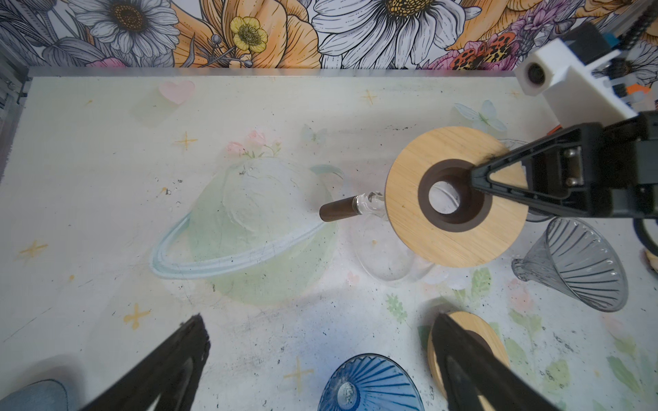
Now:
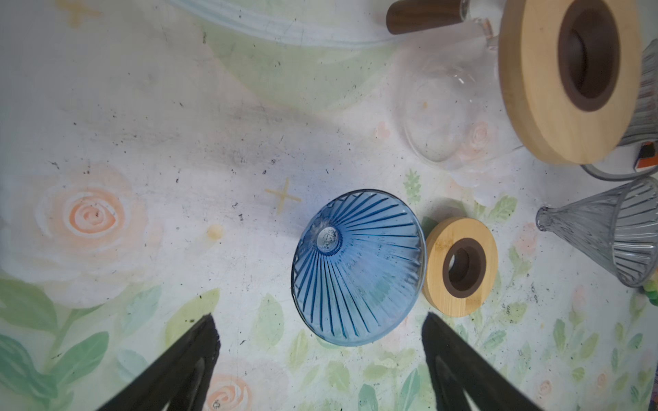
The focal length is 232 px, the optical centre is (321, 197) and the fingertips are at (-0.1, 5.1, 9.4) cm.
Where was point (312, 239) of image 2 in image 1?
[332, 395]
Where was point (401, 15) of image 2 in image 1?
[328, 212]
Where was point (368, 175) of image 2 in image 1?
[356, 318]
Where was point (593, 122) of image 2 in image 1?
[479, 233]
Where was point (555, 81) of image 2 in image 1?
[427, 227]
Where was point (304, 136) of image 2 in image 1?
[298, 316]
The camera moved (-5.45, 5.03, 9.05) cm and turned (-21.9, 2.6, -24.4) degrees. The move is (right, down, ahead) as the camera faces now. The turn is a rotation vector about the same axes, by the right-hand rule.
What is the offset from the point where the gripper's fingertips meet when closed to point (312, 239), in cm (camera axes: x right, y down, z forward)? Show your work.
Same point in image 1: (332, 395)
Lens distortion: small, but non-square pixels can throw off triangulation
Depth ≈ 19.9 cm
Right of the camera ≈ -0.7 cm
Down from the camera ≈ 3.3 cm
From the fingertips = (right, down, depth) - fingertips = (-0.7, 3.3, 19.9) - (-0.1, 5.1, 9.4) = (-0.6, -1.8, 10.5) cm
Between the fingers? no
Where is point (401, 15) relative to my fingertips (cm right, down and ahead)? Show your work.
Same point in image 1: (328, 212)
Lens distortion: small, but non-square pixels can throw off triangulation
Depth ≈ 18.5 cm
Right of the camera ≈ 6.5 cm
Down from the camera ≈ -13.6 cm
From the fingertips = (right, down, depth) - fingertips = (6.5, -13.6, 18.5) - (-0.1, 5.1, 9.4) = (6.6, -18.7, 9.1) cm
Between the fingers? no
